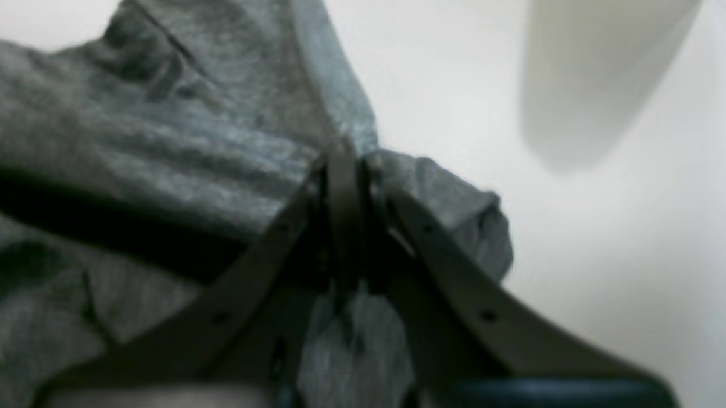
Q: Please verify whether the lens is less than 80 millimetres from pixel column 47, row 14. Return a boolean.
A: False
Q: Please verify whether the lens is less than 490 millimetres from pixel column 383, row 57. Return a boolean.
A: True
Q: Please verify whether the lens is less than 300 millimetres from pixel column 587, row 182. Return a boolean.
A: True
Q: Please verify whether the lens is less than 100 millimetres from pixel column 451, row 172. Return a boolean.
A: False
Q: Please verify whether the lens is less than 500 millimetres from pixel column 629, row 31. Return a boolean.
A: True
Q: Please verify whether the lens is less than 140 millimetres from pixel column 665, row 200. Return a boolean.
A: False
